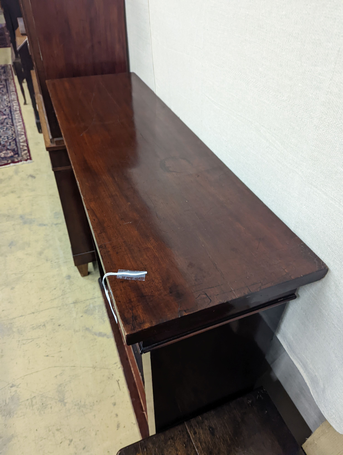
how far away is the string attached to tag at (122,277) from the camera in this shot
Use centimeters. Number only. 99.3
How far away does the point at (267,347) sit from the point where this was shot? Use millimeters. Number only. 1355
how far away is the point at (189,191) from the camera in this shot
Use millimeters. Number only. 1253
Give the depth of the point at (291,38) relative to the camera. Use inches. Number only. 38.9
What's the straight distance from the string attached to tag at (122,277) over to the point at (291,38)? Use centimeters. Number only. 69.4
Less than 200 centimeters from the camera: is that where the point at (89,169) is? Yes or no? yes
